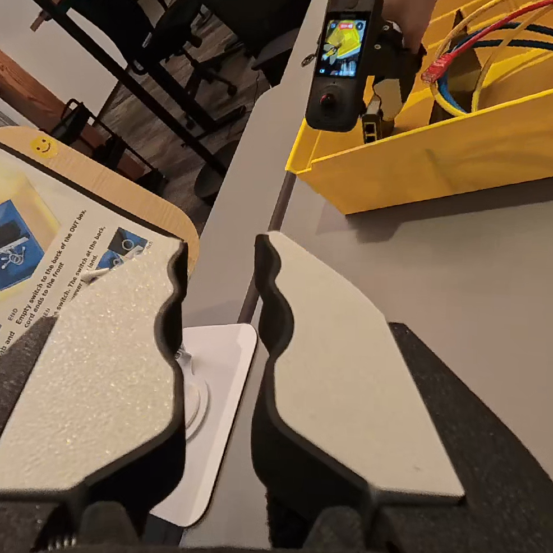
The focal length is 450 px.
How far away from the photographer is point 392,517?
6.3 cm

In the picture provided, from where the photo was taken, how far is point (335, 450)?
0.070 m

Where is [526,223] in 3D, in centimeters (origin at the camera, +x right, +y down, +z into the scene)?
(20.8, -4.5, 41.2)

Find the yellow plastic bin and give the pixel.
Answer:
(506, 152)

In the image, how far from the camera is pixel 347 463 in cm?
6.8

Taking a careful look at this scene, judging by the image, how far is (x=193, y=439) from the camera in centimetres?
49.8

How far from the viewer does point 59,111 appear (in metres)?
2.770

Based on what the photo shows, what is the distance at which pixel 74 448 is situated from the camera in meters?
0.065

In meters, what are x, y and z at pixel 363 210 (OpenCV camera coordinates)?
(0.094, -0.076, 0.532)

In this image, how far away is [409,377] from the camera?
85mm

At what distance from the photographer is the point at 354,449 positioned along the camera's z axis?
71 mm
